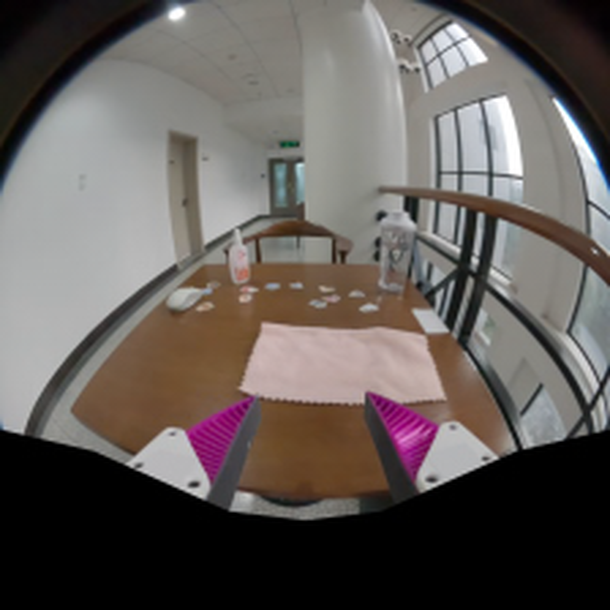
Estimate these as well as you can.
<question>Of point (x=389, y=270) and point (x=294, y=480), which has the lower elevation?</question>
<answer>point (x=294, y=480)</answer>
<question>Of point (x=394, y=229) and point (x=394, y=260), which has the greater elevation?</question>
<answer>point (x=394, y=229)</answer>
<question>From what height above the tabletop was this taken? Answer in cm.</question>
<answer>24.7 cm</answer>
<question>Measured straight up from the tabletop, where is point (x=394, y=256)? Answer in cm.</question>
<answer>10.3 cm</answer>
